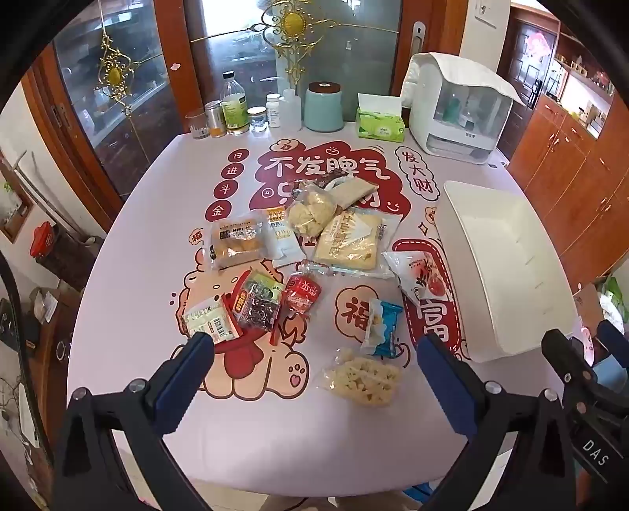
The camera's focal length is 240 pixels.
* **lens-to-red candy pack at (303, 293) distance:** 32.3 centimeters.
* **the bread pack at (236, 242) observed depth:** 35.5 centimeters.
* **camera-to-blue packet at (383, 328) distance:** 30.6 centimeters.
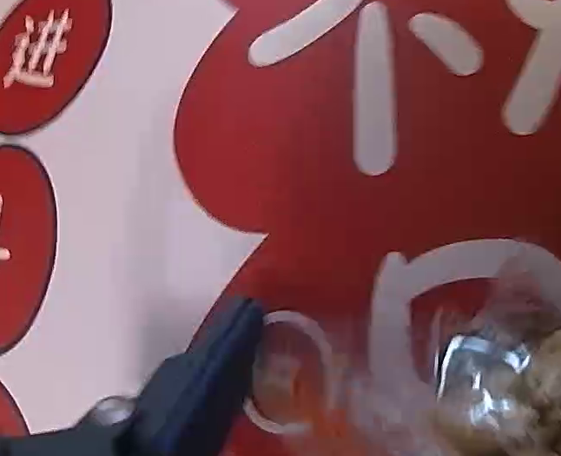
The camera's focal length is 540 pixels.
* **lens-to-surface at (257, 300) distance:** 11.6 centimeters.
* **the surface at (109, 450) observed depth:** 7.4 centimeters.
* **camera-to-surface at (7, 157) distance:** 13.6 centimeters.
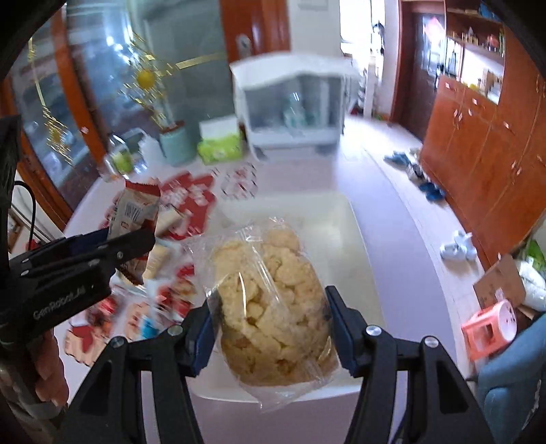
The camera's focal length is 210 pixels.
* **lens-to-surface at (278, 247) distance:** 11.1 centimeters.
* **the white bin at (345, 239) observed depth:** 37.0 centimeters.
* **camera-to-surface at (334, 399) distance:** 22.9 centimeters.
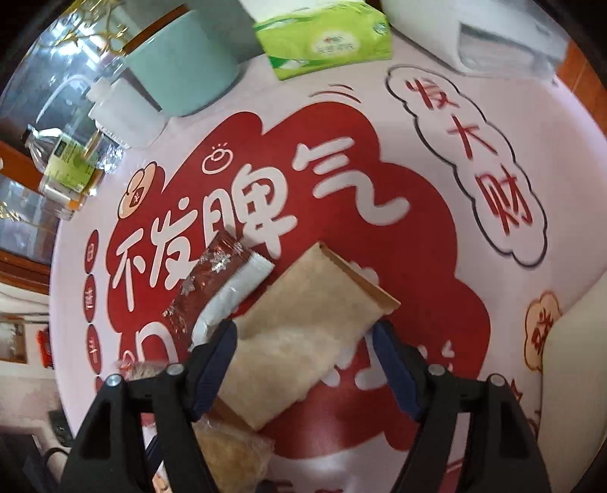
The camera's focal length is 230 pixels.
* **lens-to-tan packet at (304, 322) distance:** 11.9 centimeters.
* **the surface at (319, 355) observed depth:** 11.5 centimeters.
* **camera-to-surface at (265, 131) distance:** 17.5 centimeters.
